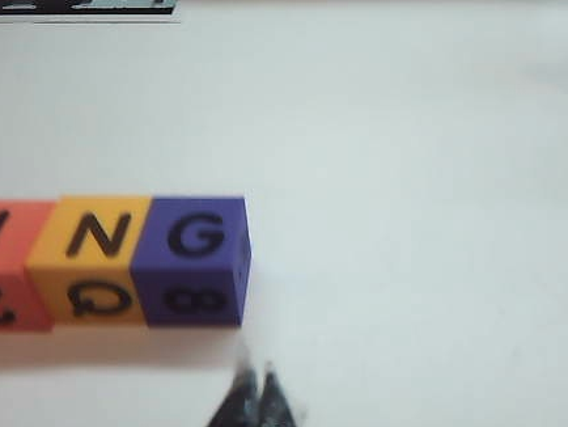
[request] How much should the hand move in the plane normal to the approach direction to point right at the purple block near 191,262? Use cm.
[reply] 5.4 left, 11.3 down
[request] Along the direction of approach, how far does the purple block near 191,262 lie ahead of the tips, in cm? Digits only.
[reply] 15.6
